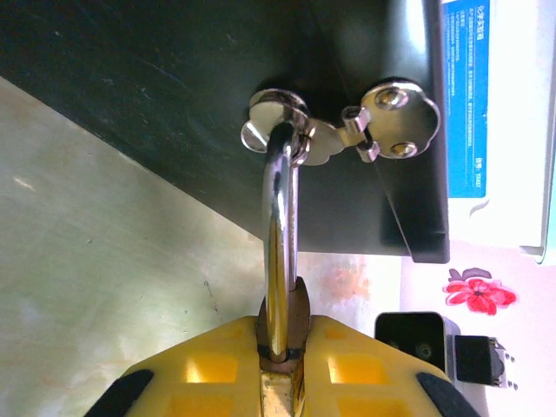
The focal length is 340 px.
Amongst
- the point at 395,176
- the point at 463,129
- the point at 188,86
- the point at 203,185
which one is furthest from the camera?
the point at 463,129

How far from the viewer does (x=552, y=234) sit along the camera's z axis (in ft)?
1.006

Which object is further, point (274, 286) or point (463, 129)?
point (463, 129)

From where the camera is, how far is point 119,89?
6.9cm

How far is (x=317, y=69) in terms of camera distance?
0.054 m

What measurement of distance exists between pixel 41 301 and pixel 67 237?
16mm

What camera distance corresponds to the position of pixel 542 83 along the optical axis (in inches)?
11.03

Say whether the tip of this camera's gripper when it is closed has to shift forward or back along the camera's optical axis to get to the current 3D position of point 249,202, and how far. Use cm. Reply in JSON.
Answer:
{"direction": "forward", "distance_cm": 2.8}

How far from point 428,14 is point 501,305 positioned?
28.48 inches

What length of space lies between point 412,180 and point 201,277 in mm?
85

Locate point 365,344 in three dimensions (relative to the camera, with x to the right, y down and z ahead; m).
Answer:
(0.019, 0.030, 0.075)

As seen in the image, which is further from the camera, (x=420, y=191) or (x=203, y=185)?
(x=203, y=185)

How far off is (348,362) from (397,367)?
0.010 metres

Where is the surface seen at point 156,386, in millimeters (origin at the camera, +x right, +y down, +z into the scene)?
(-22, 32, 60)

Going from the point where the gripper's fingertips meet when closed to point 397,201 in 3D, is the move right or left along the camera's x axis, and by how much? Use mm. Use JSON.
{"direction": "right", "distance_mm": 33}

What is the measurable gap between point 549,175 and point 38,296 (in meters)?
0.365

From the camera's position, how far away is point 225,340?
0.254ft

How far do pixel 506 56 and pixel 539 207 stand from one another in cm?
13.7

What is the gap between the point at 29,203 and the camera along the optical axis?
0.254 ft

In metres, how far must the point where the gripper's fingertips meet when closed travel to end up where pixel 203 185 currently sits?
0.049

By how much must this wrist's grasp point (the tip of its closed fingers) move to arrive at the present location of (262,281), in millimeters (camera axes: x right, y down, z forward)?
(-9, 7, 78)

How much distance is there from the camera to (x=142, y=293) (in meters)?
0.106

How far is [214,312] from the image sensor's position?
0.138 metres

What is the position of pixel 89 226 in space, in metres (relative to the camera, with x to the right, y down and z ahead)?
(-0.050, 0.005, 0.090)

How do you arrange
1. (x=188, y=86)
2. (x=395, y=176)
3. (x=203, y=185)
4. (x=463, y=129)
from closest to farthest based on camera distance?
1. (x=188, y=86)
2. (x=395, y=176)
3. (x=203, y=185)
4. (x=463, y=129)

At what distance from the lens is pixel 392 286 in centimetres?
55.4

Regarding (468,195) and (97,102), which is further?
(468,195)
